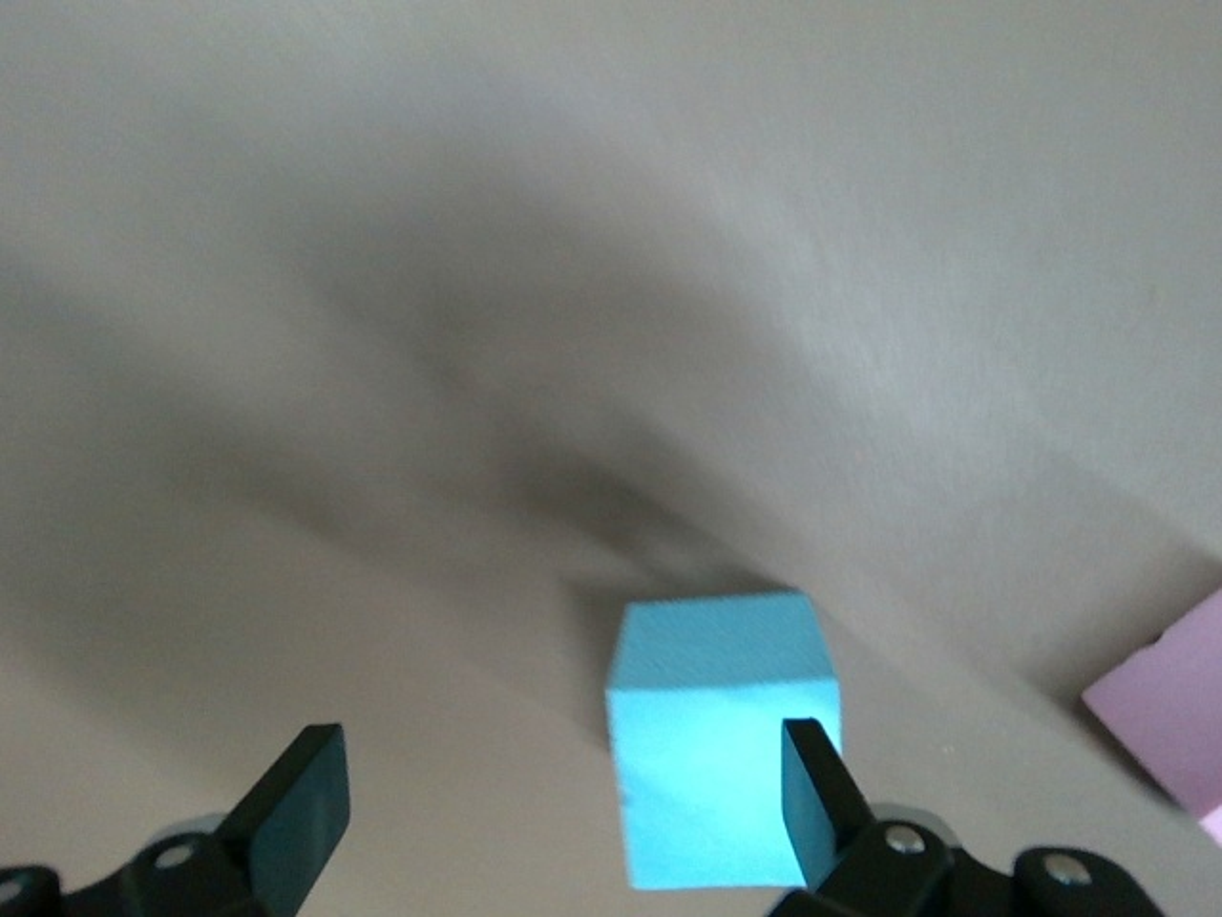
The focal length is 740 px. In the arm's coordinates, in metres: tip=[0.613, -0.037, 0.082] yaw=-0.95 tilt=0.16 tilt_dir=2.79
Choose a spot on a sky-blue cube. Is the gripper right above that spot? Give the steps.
Sky-blue cube: at (711, 673)
Where the gripper would land: (612, 591)
Offset right in the image ≈ 0.032 m
Offset up in the image ≈ -0.003 m
Image right, in the arm's axes = (cos(yaw), sin(yaw)) = (cos(-0.95), sin(-0.95)) = (0.582, -0.813)
Image up, in the arm's axes = (-sin(yaw), cos(yaw)) = (0.813, 0.582)
Move = offset right · image right + offset up · image up = 0.032 · (0.582, -0.813) + (-0.003) · (0.813, 0.582) = (0.016, -0.028) m
Target = tip + move = (0.613, -0.037) + (0.016, -0.028) = (0.629, -0.065) m
Distance to move = √(0.016² + (-0.028)²) = 0.032 m
Lined up (within 0.02 m)? 0.032 ≥ 0.02, so no
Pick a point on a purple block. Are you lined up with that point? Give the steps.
Purple block: at (1159, 698)
Where the gripper would land: (612, 591)
Offset right in the image ≈ 0.157 m
Offset up in the image ≈ -0.015 m
Image right, in the arm's axes = (cos(yaw), sin(yaw)) = (cos(-0.95), sin(-0.95)) = (0.582, -0.813)
Image up, in the arm's axes = (-sin(yaw), cos(yaw)) = (0.813, 0.582)
Move = offset right · image right + offset up · image up = 0.157 · (0.582, -0.813) + (-0.015) · (0.813, 0.582) = (0.079, -0.136) m
Target = tip + move = (0.613, -0.037) + (0.079, -0.136) = (0.692, -0.173) m
Distance to move = √(0.079² + (-0.136)²) = 0.157 m
Lined up (within 0.02 m)? 0.157 ≥ 0.02, so no
